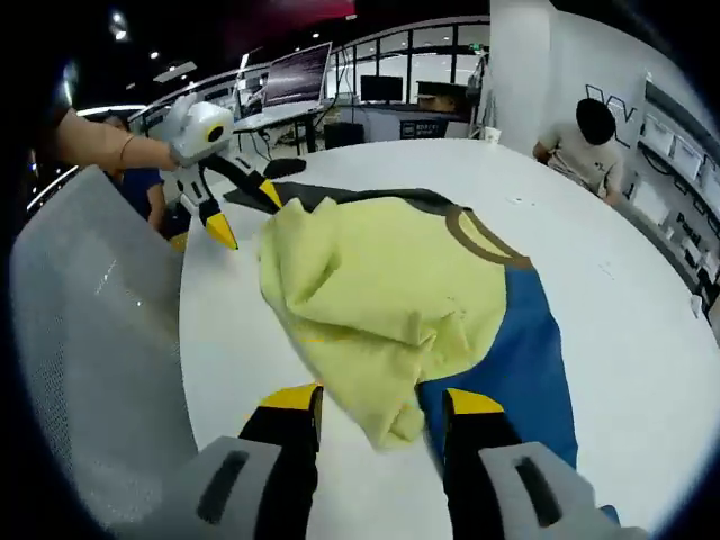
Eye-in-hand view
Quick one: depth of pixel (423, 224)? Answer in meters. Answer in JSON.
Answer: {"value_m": 0.302}
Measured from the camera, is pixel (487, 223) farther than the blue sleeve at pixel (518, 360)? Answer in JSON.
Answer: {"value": true}
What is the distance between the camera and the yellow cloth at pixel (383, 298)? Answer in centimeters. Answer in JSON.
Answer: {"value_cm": 21.4}
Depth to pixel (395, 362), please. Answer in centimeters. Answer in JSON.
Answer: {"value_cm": 17.0}
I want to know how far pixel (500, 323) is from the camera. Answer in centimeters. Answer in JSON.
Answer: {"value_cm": 19.4}
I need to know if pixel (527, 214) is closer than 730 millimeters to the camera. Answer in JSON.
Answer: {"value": true}
